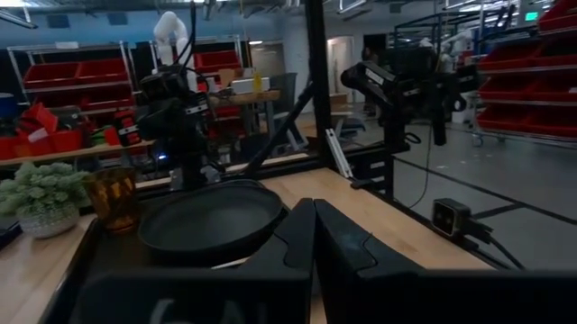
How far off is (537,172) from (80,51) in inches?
212.22

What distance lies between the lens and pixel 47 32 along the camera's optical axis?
4.041m

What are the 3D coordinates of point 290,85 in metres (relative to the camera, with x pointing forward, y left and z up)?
(2.311, 0.000, 0.632)

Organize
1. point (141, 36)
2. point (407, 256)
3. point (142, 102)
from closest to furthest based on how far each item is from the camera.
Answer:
point (407, 256), point (142, 102), point (141, 36)

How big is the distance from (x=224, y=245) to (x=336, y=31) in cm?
462.0

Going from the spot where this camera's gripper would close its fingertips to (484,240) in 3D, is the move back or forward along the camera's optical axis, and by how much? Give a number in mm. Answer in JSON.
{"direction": "forward", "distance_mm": 280}

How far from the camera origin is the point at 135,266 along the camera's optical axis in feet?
1.444

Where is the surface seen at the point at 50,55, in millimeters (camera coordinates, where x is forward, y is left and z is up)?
(3720, 3091, 1412)

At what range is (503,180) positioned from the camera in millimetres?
2596

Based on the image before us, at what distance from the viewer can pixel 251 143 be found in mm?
2503

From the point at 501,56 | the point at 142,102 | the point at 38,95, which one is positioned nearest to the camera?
the point at 142,102

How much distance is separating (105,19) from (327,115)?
188.93 inches

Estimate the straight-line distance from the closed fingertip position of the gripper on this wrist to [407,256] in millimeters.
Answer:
360

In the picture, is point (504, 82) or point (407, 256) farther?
point (504, 82)

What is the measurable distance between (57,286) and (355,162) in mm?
700

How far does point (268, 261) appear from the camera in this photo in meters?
0.061

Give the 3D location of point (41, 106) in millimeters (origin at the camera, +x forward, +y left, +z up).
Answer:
(2048, 1773, 413)

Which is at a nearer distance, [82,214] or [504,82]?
[82,214]

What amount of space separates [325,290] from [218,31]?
5.050 m

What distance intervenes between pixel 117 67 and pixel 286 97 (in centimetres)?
262.0

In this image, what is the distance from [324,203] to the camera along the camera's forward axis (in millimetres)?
101

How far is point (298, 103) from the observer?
77.0cm

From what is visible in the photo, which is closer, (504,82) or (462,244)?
(462,244)

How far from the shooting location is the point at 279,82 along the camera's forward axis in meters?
2.234

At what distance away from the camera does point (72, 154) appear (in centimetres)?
191.5

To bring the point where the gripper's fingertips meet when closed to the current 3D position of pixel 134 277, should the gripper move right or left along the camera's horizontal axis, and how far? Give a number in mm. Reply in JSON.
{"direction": "left", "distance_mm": 29}

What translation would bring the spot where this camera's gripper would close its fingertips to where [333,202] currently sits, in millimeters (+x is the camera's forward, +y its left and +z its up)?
(499, -78, -59)
